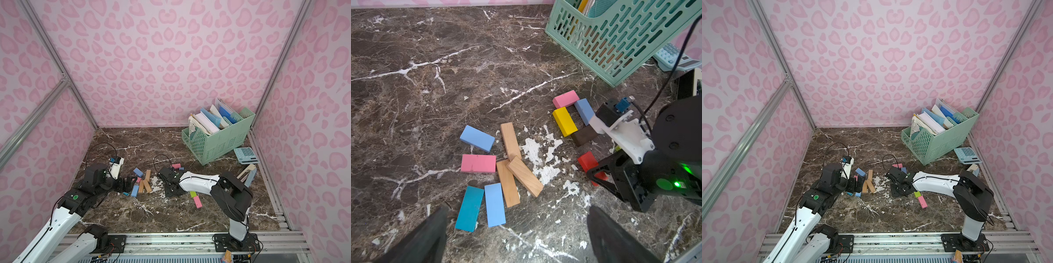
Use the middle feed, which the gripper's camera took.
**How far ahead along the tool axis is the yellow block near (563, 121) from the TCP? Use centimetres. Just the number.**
23.7

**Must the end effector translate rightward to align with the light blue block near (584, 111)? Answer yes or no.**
yes

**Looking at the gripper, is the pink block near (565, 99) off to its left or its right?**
right

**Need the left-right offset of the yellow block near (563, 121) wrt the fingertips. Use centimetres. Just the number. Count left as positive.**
-10.2

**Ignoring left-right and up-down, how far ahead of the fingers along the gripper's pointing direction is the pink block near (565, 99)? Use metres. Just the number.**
0.284

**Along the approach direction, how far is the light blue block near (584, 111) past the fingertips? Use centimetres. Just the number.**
26.5

